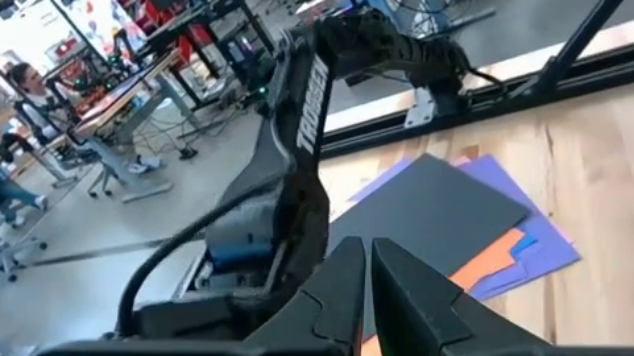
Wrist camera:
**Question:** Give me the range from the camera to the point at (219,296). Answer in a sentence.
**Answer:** I'd say 0.24 m.

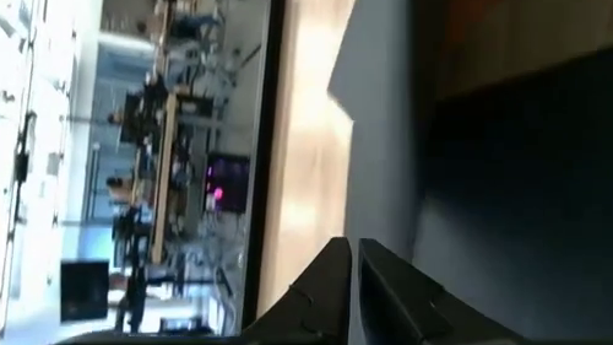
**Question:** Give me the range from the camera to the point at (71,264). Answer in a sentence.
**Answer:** I'd say 3.12 m.

